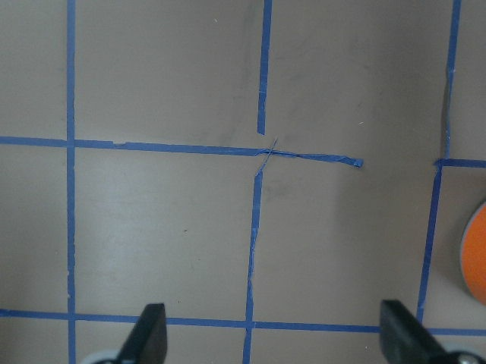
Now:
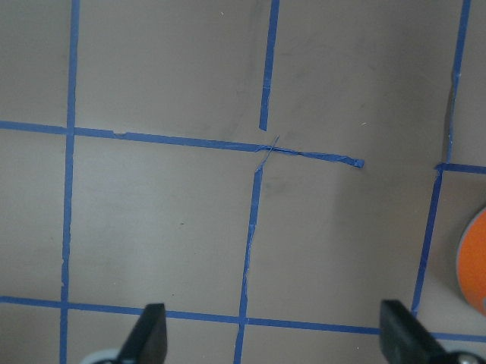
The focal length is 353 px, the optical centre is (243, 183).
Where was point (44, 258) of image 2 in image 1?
[49, 271]
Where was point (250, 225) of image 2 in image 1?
[253, 229]
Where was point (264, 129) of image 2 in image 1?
[262, 133]
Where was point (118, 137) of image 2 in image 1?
[117, 147]
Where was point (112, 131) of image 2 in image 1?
[111, 142]
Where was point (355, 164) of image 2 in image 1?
[354, 164]
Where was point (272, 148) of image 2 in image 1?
[271, 151]
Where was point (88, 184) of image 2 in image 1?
[90, 195]
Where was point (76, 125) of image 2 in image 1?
[76, 137]
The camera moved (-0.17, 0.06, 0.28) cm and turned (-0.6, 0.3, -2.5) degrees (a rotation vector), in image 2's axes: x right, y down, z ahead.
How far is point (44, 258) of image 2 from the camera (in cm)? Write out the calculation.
Match in image 1: (49, 271)
Lens distortion: small
Without the rotation = (49, 271) rotated by (0.6, -0.3, 2.5) degrees = (43, 259)
Shift in x = 43 − 44 = -1 px, too small to triangulate
Depth by eye ≈ 47.4 cm
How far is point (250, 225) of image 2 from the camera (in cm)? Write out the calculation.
Match in image 1: (253, 229)
Lens distortion: small
Without the rotation = (253, 229) rotated by (0.6, -0.3, 2.5) degrees = (249, 226)
Shift in x = 249 − 250 = -1 px, too small to triangulate
Depth by eye ≈ 47.0 cm
